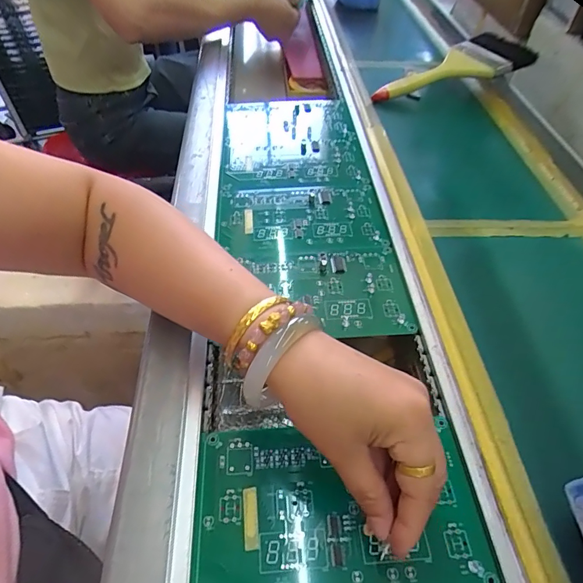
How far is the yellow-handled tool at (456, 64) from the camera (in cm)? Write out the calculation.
Edges: (370, 98), (527, 46)
Actual size across the view: about 22.8 cm
Size in the image = sqrt((527 - 370)^2 + (98 - 46)^2) = 165 px
Focal length: about 420 px
Depth = focal length * actual size / size in the image = 420 * 22.8 / 165 = 58.0 cm
